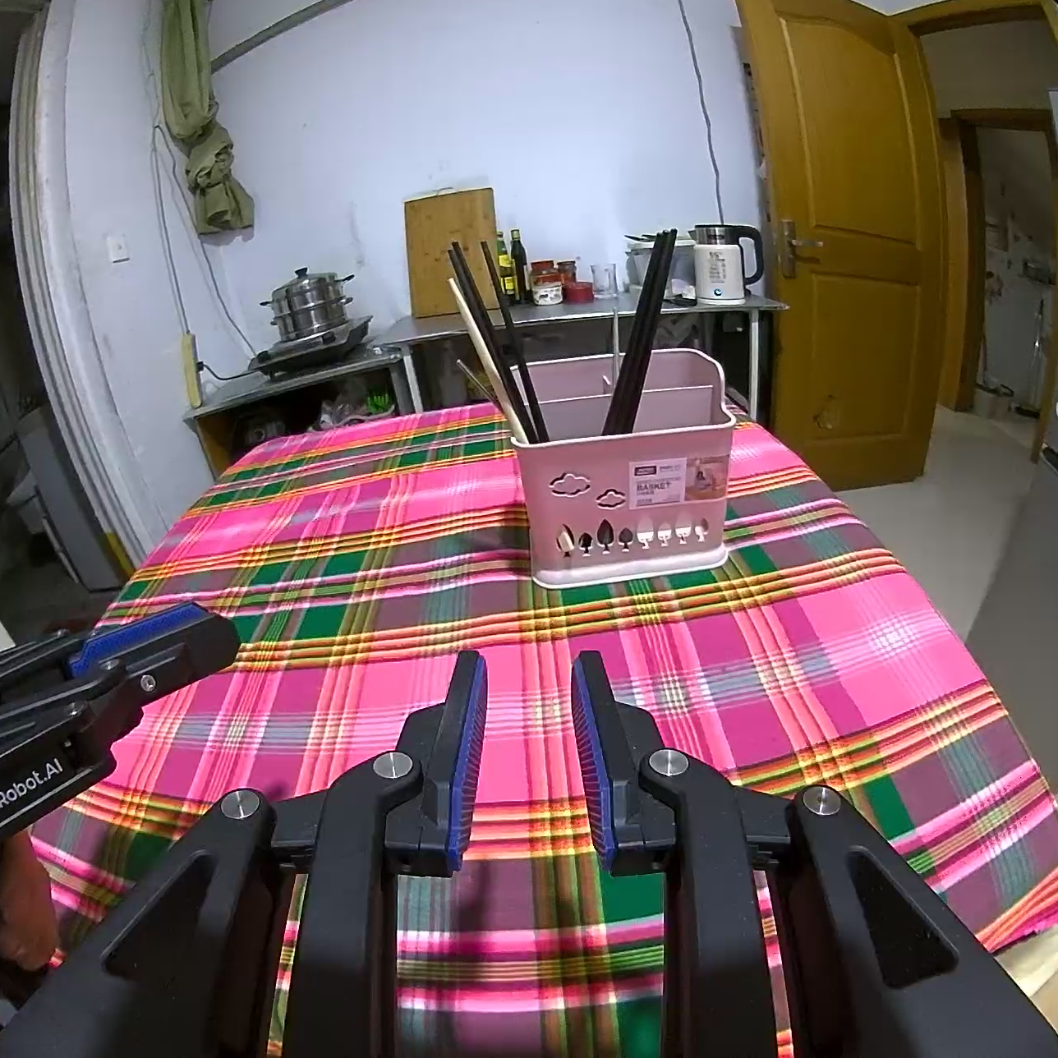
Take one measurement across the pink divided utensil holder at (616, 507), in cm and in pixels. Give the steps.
Real size ≈ 13.9 cm
Edges: (521, 478), (730, 454)
Apparent size = sqrt((730 - 521)^2 + (478 - 454)^2) = 210 px
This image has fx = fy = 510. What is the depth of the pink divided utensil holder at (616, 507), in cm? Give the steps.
Distance = focal length * real size / apparent size = 510 * 13.9 / 210 = 33.8 cm
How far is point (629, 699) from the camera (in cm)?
27.1
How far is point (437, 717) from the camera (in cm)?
9.8
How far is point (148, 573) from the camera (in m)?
0.460
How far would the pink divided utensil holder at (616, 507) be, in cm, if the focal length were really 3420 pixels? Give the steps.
Distance = focal length * real size / apparent size = 3420 * 13.9 / 210 = 226.4 cm
